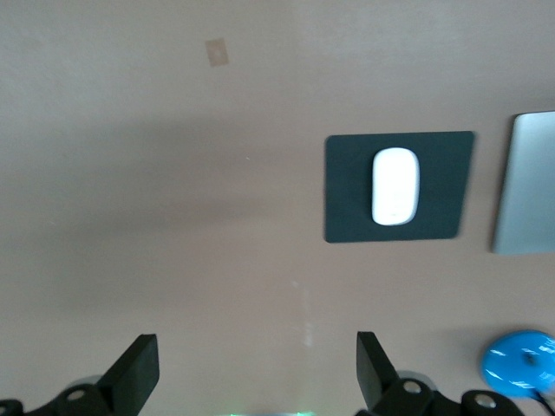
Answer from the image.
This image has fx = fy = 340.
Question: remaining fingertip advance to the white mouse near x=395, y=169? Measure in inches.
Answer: 11.8 in

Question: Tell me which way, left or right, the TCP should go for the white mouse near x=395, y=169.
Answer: Right

